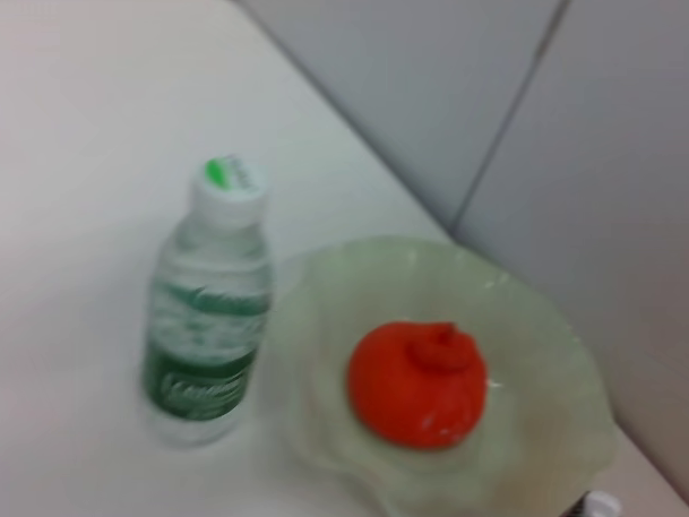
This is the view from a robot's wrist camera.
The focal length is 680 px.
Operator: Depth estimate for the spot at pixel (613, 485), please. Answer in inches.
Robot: 17.9 in
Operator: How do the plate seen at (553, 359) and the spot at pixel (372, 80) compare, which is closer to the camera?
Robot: The plate seen at (553, 359)
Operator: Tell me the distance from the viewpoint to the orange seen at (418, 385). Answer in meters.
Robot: 0.404 m
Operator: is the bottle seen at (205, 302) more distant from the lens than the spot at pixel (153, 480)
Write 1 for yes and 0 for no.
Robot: 0
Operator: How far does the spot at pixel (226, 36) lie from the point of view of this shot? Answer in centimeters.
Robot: 72.6 cm
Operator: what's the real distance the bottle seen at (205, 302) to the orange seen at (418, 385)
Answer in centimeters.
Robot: 14.8 cm
